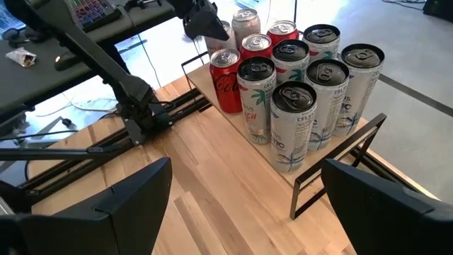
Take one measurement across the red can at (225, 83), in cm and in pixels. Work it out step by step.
Physical size ≈ 12.6 cm
Endpoints: (224, 49), (226, 112)
Apparent size = sqrt((226 - 224)^2 + (112 - 49)^2) = 63 px
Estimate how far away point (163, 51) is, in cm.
253.7
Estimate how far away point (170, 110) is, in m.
0.72
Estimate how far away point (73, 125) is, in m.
1.97
